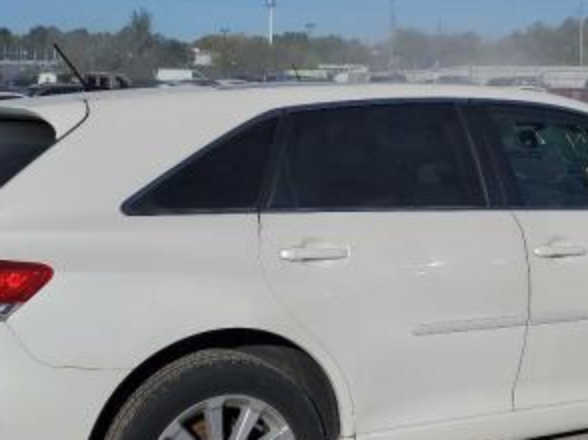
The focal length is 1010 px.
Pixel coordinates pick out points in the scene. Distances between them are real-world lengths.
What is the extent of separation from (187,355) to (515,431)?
138cm

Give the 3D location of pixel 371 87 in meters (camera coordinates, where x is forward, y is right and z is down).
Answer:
(3.93, 0.30, -0.51)

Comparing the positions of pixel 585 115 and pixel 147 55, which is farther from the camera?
pixel 147 55

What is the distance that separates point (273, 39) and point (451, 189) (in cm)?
6413

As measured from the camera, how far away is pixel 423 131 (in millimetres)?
3833

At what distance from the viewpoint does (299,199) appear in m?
3.49

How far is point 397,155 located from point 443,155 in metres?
0.20

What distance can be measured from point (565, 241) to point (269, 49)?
62992mm

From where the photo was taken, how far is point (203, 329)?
318 centimetres

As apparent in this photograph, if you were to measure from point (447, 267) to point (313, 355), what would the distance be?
1.93 feet

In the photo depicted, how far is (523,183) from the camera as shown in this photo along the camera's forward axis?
12.7 feet

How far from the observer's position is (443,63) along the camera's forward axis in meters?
50.6

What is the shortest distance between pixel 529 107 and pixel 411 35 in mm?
51589

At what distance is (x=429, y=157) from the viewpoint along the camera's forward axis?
3786 millimetres

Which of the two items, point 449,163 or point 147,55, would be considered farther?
point 147,55

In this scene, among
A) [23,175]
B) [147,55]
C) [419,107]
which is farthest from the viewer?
[147,55]

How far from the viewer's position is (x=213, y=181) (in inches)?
134

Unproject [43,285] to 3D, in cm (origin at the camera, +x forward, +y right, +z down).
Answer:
(302, -75, 20)

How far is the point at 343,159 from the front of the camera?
364cm

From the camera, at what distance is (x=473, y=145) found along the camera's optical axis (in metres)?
3.87

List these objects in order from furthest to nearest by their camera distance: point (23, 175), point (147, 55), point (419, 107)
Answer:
1. point (147, 55)
2. point (419, 107)
3. point (23, 175)

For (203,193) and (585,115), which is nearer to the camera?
(203,193)

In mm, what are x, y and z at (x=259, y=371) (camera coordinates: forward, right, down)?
(3265, -114, 492)
